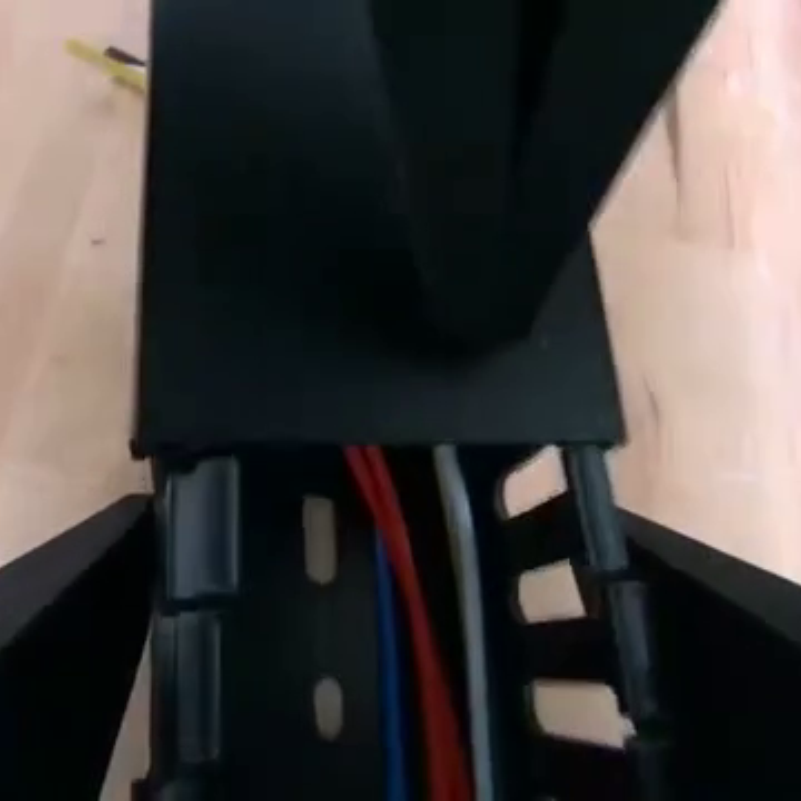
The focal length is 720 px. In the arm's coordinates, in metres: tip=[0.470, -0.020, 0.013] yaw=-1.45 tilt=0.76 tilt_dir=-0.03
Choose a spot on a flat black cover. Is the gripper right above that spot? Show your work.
Flat black cover: pixel (348, 379)
Going straight down, the gripper lands at: (375, 534)
Offset right in the picture ≈ -0.010 m
Offset up in the picture ≈ 0.011 m
Picture right, in the arm's axes = (cos(yaw), sin(yaw)) = (cos(-1.45), sin(-1.45)) = (0.121, -0.993)
Picture up, in the arm's axes = (-sin(yaw), cos(yaw)) = (0.993, 0.121)
Move = offset right * picture right + offset up * picture up = -0.010 * (0.121, -0.993) + 0.011 * (0.993, 0.121) = (0.010, 0.011) m
Goal = tip + move = (0.470, -0.020) + (0.010, 0.011) = (0.480, -0.009) m
Distance to move = sqrt(0.010^2 + 0.011^2) = 0.015 m
Lined up (within 0.02 m)? 0.015 < 0.02, so yes
